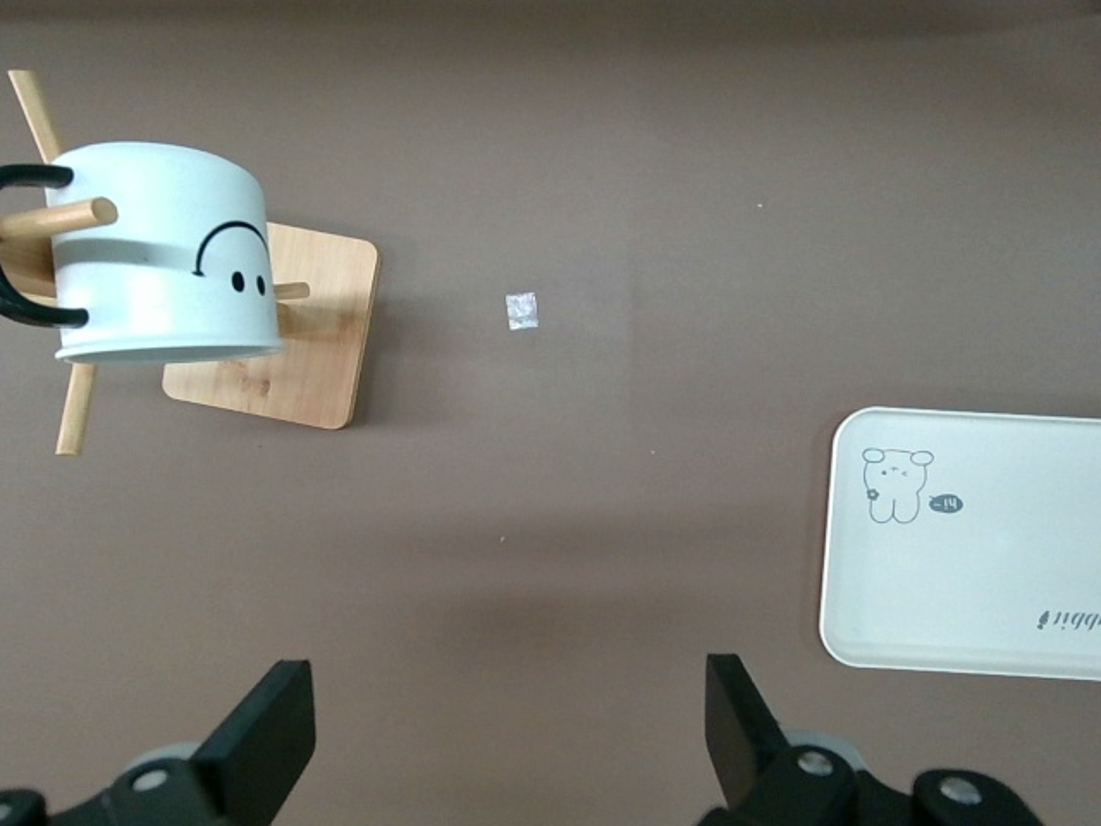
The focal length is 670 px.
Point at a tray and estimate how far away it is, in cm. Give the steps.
Position in the image: (965, 523)
Edges: (959, 672), (973, 414)
Span in the image = sqrt((973 - 959)**2 + (672 - 414)**2) = 258 px
True span ~ 21.8 cm
Depth = focal length * true span / span in the image = 670 * 21.8 / 258 = 56.6 cm
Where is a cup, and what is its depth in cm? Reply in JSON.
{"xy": [162, 284], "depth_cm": 27.7}
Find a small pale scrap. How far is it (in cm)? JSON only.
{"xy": [522, 305], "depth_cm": 55.8}
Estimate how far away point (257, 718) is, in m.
0.123
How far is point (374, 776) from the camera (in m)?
0.579
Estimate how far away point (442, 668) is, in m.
0.573
